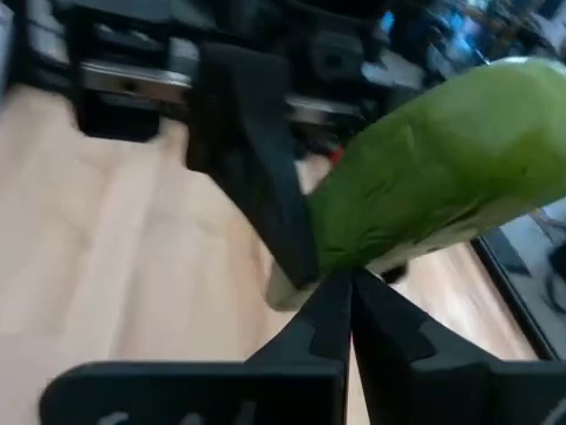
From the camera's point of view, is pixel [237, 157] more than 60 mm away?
Yes
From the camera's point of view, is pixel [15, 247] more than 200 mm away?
Yes
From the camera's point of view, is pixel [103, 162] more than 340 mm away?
Yes
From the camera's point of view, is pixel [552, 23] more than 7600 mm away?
No
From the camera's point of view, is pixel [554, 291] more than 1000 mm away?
Yes
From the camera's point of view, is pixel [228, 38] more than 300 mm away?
No
